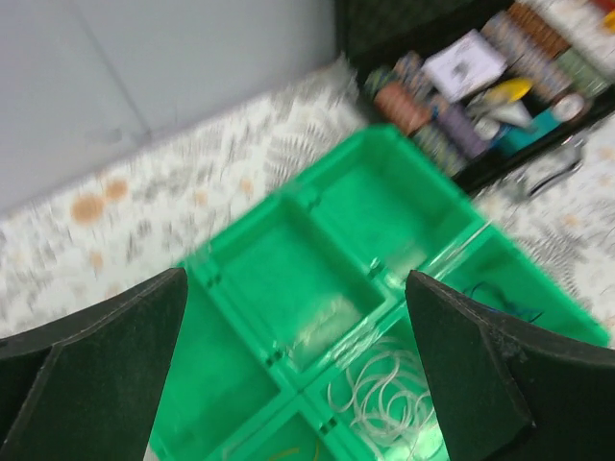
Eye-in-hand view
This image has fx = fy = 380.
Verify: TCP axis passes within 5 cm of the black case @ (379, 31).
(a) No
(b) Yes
a
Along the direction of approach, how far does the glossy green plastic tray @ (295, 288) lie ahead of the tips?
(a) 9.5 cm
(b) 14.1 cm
b
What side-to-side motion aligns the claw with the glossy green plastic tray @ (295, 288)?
Left: 0.4 cm
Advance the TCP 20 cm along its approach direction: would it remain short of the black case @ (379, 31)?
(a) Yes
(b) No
a
